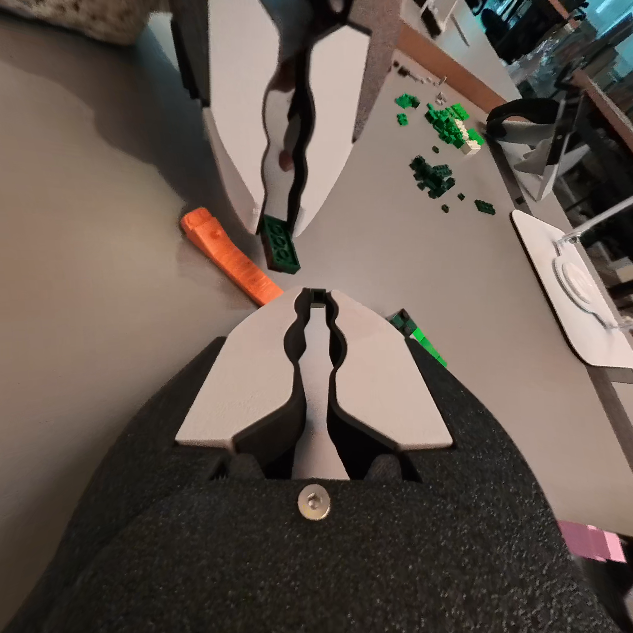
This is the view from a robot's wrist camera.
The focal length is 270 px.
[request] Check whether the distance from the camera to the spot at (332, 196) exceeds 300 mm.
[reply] no
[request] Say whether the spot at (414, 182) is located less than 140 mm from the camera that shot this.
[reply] no
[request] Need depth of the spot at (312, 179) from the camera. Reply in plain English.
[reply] The spot at (312, 179) lies at roughly 136 mm from the camera.
